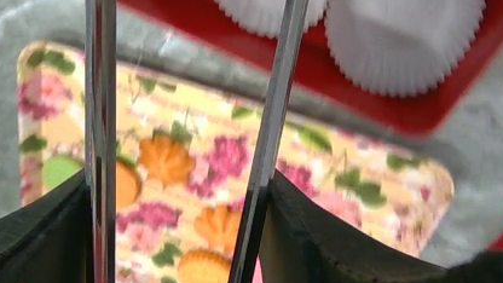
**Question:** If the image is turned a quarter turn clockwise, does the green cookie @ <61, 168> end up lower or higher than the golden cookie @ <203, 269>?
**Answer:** Higher.

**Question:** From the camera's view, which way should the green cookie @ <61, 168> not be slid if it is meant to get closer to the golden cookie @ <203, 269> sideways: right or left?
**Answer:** Left.

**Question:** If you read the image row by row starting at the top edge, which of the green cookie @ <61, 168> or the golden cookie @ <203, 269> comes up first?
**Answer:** The green cookie.

